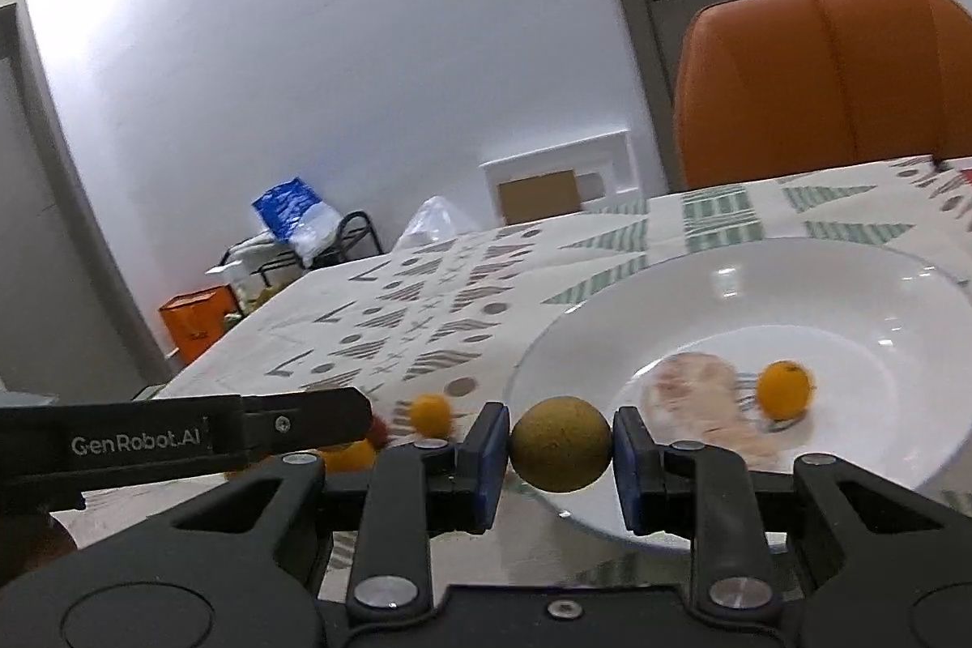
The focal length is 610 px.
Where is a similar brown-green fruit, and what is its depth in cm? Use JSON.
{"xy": [560, 440], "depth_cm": 12.0}
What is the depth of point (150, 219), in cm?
228.4
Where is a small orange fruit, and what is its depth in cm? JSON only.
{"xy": [785, 388], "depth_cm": 23.4}
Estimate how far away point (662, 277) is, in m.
0.327
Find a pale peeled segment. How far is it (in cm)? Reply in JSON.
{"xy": [698, 395], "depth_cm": 25.1}
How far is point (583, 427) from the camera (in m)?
0.121
